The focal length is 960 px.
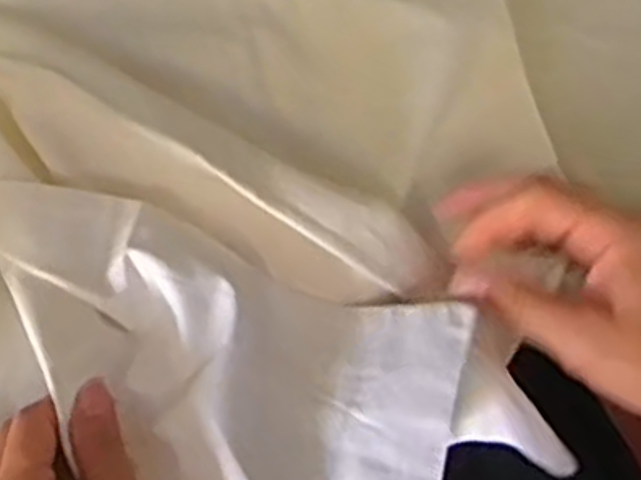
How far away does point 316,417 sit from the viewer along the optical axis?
45.6 cm

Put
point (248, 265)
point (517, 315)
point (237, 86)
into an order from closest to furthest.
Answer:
1. point (517, 315)
2. point (248, 265)
3. point (237, 86)

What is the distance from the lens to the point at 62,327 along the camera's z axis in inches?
17.82

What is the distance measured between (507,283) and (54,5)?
31.3 cm

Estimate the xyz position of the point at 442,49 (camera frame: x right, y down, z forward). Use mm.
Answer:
(76, -121, 612)

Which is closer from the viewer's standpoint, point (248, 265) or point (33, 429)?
point (33, 429)

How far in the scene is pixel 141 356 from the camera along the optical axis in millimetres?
471

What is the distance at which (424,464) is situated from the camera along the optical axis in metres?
0.425

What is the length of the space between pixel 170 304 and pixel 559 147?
0.892 ft

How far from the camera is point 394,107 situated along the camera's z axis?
0.587 m

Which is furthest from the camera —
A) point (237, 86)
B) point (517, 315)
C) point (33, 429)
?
point (237, 86)

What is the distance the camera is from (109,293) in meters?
0.474

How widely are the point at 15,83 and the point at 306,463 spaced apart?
25.5 cm

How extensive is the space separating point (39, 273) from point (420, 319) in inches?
7.22

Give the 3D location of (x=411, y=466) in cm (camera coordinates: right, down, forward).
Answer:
(3.6, 9.4, 42.6)

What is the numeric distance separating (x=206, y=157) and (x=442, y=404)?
17.1 centimetres

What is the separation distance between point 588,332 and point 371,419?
0.102 m

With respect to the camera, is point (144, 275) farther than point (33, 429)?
Yes

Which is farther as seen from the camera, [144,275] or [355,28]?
[355,28]

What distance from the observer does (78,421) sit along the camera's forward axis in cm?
42.9

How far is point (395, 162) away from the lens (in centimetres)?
57.0

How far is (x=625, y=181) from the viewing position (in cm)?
60.2

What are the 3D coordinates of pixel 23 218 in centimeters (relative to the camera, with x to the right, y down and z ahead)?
(-14.9, -1.0, 47.0)
